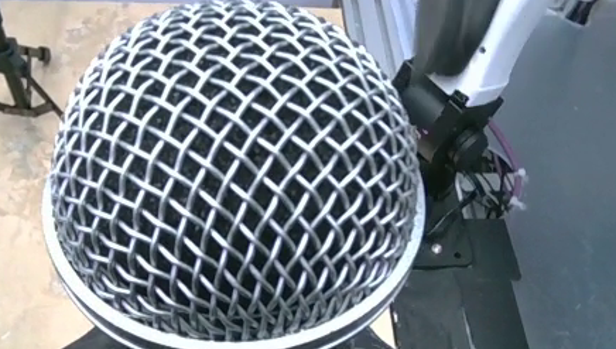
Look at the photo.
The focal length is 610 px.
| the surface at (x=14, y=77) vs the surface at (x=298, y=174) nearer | surface at (x=298, y=174) |
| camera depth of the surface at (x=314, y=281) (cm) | 6.9 |
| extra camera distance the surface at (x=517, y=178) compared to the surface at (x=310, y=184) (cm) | 55.8 |
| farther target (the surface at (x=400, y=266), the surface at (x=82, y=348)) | surface at (x=82, y=348) |
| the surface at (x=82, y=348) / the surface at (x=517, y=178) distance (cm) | 58.1 |
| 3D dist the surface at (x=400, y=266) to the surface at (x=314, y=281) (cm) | 1.3 |
